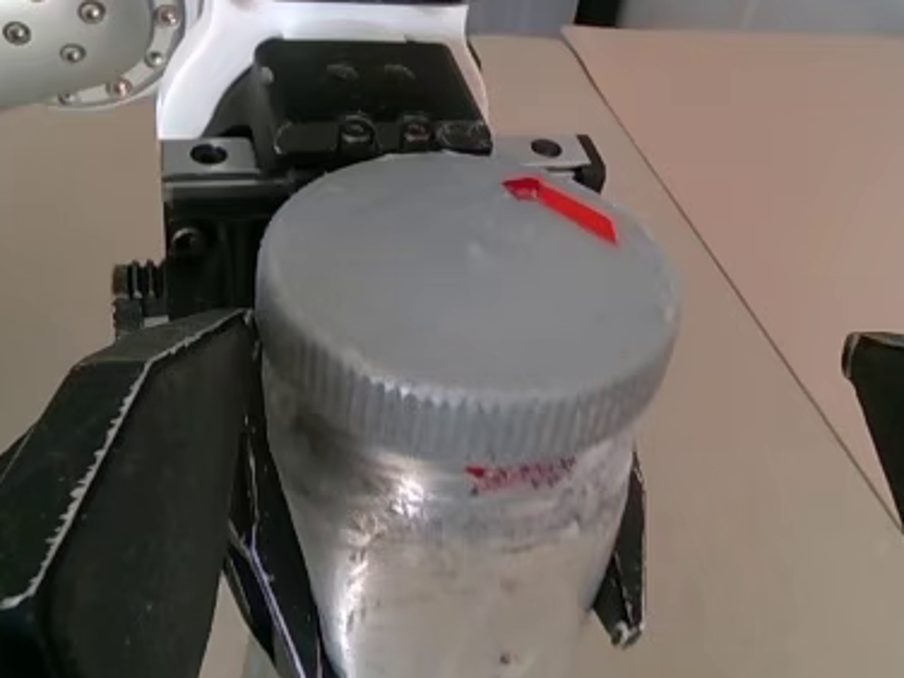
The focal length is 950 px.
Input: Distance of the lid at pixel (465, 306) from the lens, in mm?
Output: I'd say 100 millimeters.
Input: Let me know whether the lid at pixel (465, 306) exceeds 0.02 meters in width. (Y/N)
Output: Y
